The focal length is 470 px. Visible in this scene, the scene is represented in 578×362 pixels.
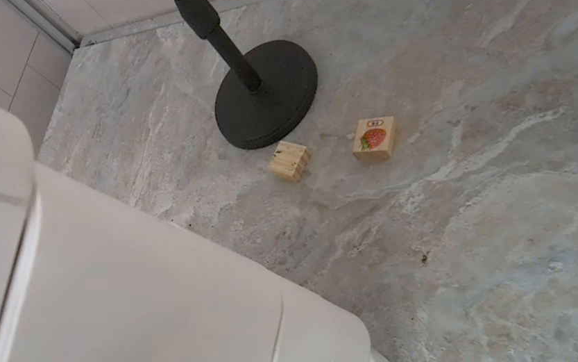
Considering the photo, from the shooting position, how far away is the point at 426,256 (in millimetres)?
394

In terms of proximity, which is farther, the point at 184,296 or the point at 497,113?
the point at 497,113

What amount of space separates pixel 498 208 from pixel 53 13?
0.71 metres

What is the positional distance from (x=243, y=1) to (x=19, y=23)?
40.3 cm

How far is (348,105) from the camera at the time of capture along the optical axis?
0.48m

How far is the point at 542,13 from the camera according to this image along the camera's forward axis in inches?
17.28

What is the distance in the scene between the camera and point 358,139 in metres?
0.45

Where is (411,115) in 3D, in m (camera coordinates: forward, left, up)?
(0.449, -0.098, 0.049)

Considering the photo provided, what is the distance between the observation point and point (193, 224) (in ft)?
1.67

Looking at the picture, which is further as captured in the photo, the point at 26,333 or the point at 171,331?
the point at 171,331

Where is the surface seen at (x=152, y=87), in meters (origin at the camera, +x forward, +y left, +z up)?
(0.628, 0.189, 0.117)

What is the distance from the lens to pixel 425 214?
40.8 cm

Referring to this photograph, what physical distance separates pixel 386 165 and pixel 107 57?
483 millimetres

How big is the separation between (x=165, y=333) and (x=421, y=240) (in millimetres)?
303

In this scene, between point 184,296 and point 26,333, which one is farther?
point 184,296

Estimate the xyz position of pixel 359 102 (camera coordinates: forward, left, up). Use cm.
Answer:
(47.8, -5.9, 6.5)

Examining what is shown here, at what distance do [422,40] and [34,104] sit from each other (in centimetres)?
61.0

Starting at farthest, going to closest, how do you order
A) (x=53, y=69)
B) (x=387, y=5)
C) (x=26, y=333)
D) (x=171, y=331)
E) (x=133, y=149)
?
(x=53, y=69)
(x=133, y=149)
(x=387, y=5)
(x=171, y=331)
(x=26, y=333)

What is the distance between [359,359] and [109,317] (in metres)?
0.19

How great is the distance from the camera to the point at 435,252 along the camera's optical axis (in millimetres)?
392

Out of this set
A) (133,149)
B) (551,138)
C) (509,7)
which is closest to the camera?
(551,138)

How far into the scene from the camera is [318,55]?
0.52 meters

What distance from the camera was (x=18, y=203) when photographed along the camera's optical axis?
0.09m
